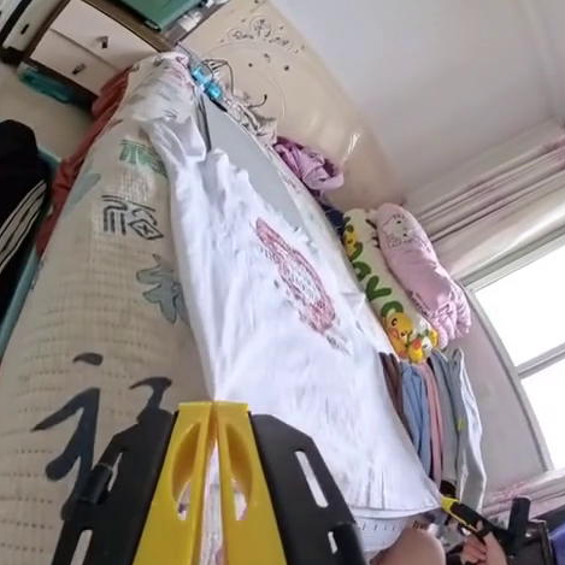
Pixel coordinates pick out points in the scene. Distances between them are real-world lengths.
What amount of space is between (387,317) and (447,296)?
0.35 meters

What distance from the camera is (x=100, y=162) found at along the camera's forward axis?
0.45 meters

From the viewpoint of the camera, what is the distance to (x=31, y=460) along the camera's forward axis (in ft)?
0.44

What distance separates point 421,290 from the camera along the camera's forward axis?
71.30 inches

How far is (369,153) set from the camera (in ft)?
9.00

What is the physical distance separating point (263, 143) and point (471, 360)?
1.89 m

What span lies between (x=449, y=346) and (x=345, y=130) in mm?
1702

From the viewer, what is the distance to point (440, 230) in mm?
2632

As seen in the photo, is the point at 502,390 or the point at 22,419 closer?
the point at 22,419

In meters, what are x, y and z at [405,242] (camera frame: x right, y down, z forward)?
(0.731, -0.264, 2.031)

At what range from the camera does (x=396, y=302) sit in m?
1.80

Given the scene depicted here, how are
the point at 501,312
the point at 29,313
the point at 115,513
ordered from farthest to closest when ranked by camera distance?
the point at 501,312
the point at 29,313
the point at 115,513

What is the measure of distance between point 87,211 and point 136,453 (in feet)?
1.07

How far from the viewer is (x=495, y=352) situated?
6.853 ft

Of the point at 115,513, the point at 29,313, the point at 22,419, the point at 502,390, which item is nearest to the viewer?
the point at 115,513

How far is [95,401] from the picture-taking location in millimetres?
176

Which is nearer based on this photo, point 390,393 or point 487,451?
point 390,393

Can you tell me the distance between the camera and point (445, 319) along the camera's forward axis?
5.992 ft

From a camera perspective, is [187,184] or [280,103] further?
[280,103]

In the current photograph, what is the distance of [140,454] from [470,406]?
3.343 ft

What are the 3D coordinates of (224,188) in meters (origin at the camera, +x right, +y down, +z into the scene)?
(-0.097, -0.171, 0.609)

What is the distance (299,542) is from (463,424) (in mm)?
910

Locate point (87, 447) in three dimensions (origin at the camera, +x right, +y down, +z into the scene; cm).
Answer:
(-11.0, 8.8, 15.2)
